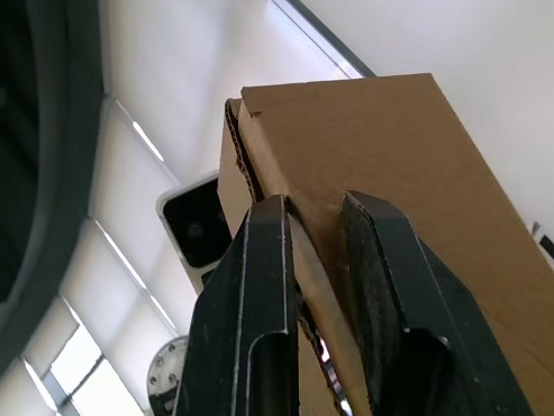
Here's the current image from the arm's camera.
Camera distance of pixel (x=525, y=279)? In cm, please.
Approximately 11.1 cm

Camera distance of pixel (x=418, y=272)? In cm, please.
Approximately 6.9 cm

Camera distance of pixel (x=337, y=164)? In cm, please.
Approximately 11.4 cm

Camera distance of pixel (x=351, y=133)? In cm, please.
Approximately 12.1 cm

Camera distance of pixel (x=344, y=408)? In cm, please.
Approximately 10.1 cm

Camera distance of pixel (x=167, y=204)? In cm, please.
Approximately 23.1 cm

